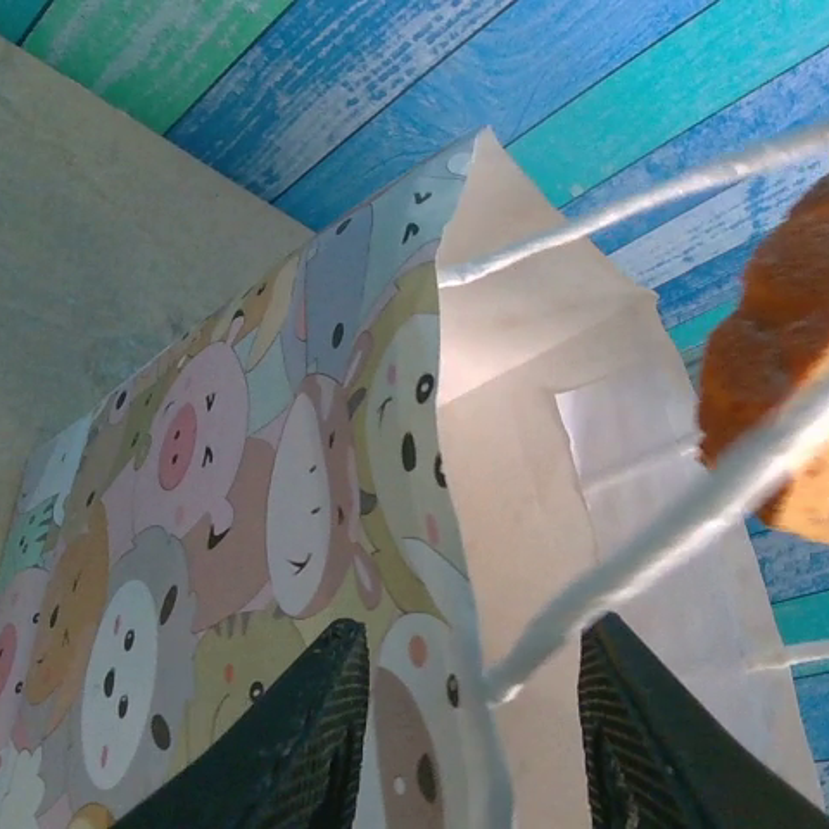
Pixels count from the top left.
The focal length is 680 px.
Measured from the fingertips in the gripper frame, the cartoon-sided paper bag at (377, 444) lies 1.9 cm to the left, 0.7 cm up and 4.6 cm forward.
